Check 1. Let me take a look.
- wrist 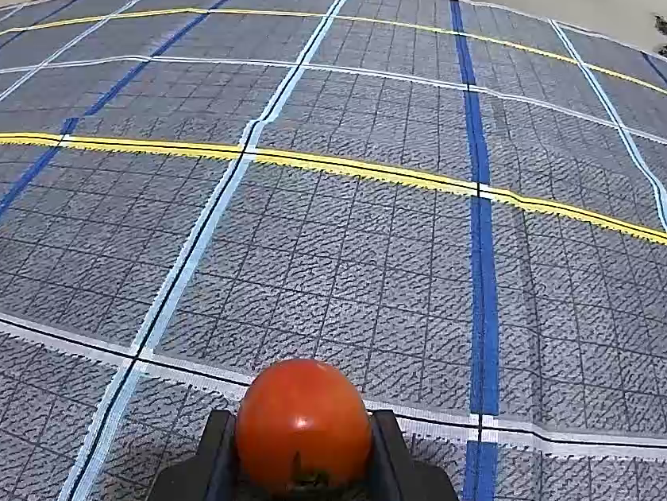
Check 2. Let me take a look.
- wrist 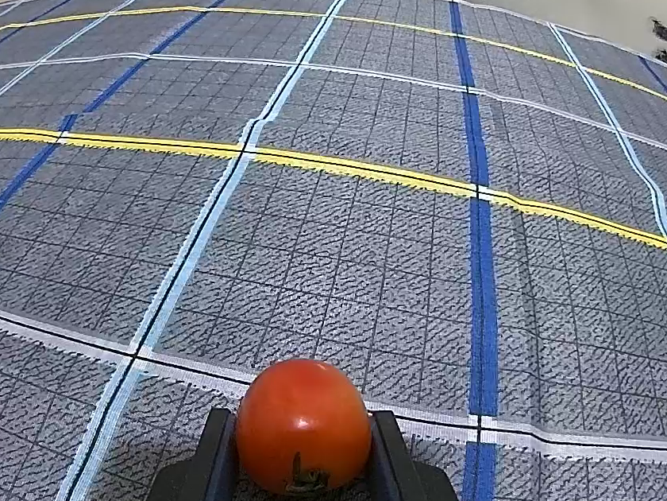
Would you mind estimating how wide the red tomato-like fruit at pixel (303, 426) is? 3.0 centimetres, roughly.
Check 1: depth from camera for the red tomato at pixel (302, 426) Looks like 10.0 centimetres.
